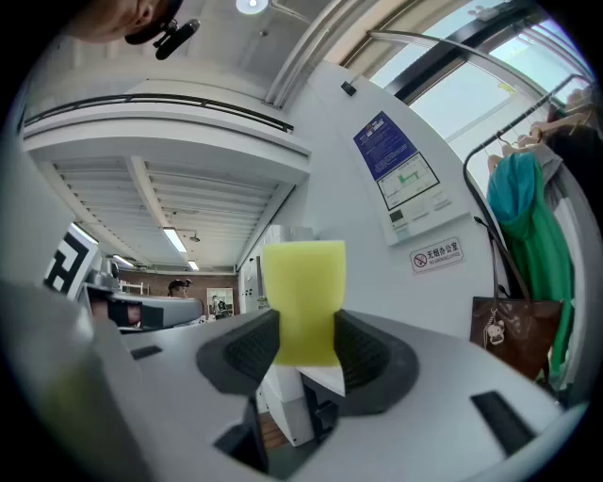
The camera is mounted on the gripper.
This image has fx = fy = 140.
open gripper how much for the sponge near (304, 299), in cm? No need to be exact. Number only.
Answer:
5
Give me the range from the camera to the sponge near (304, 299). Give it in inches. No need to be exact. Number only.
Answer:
4
